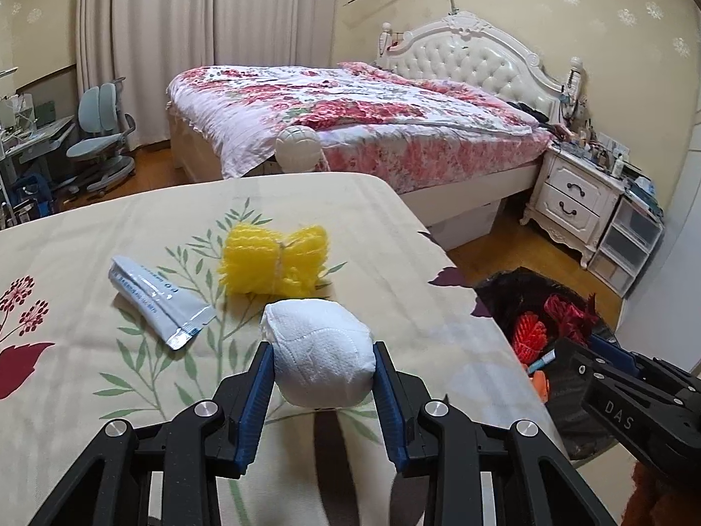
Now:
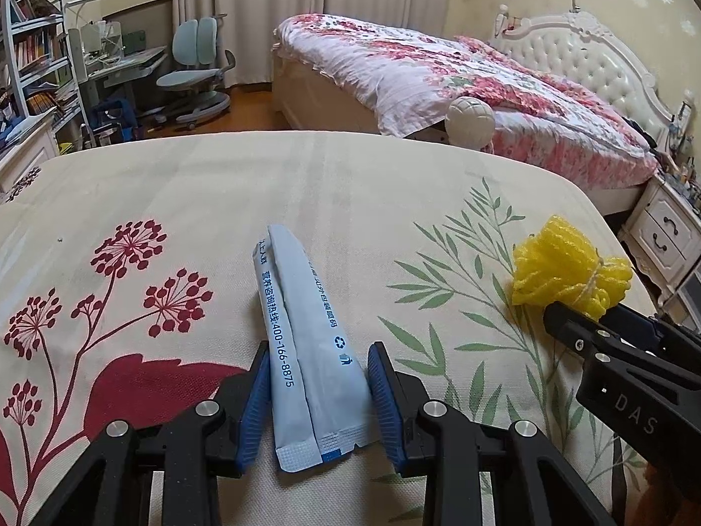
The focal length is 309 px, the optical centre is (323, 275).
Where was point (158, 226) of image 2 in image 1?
[31, 279]
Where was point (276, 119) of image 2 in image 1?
[177, 175]
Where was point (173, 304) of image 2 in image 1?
[31, 319]
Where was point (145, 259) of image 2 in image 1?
[23, 298]
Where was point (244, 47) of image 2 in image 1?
[143, 108]
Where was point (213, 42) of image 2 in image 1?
[114, 107]
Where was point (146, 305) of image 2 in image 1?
[20, 322]
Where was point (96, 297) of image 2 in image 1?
out of view
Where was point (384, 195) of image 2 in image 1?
[154, 233]
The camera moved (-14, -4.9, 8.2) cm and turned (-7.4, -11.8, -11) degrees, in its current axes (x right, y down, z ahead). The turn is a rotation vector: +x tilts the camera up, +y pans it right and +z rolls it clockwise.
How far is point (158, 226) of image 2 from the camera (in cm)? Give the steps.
Match in image 1: (31, 279)
Lens distortion: too large to triangulate
Depth ≈ 18.4 cm
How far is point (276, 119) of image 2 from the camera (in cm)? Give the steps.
Match in image 1: (177, 175)
Lens distortion: too large to triangulate
Depth ≈ 188.8 cm
